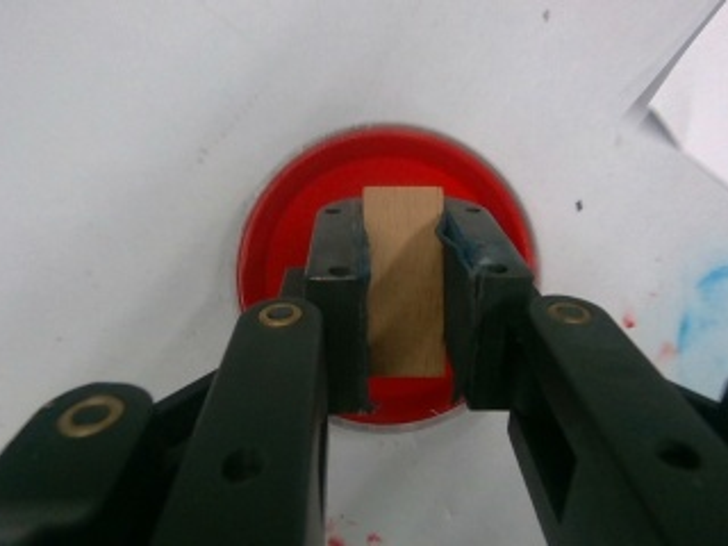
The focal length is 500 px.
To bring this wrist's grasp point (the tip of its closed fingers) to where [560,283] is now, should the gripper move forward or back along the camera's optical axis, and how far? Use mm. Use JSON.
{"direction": "forward", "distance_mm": 31}

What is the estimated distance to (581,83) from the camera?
142 mm

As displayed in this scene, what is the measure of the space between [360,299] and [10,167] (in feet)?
0.43

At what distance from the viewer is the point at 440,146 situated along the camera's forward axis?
0.420 feet

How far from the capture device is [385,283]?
3.90 inches

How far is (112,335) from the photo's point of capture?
14.2cm

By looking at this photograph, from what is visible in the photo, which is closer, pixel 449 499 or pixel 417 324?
pixel 417 324

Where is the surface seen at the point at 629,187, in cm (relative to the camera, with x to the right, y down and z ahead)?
(7.6, -2.4, 14.0)

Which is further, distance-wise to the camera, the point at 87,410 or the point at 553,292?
the point at 553,292

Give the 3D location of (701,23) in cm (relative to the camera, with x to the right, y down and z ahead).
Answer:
(9.9, -7.3, 14.2)

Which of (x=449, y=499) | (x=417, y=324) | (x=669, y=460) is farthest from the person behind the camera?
(x=449, y=499)

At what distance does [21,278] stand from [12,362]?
0.02 m

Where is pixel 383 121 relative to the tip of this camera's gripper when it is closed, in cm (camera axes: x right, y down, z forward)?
(-0.1, -4.0, 3.6)

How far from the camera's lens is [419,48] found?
0.476 ft

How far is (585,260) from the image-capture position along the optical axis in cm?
13.8

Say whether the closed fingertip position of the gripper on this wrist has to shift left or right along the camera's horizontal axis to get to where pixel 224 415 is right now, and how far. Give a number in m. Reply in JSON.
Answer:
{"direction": "left", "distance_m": 0.023}

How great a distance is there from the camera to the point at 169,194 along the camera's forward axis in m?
0.14

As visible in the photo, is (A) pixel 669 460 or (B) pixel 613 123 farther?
(B) pixel 613 123

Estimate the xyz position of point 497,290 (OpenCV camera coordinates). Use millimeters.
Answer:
(22, 3, 80)

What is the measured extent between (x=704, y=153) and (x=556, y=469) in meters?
0.12

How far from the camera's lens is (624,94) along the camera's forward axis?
0.14 m

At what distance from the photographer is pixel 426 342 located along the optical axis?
10.0 centimetres

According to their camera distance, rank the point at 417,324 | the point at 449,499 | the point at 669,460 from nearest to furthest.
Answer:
the point at 669,460
the point at 417,324
the point at 449,499

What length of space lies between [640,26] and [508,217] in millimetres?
75

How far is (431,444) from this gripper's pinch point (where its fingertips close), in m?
0.06

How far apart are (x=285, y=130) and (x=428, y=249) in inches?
2.72

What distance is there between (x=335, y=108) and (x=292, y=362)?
0.10m
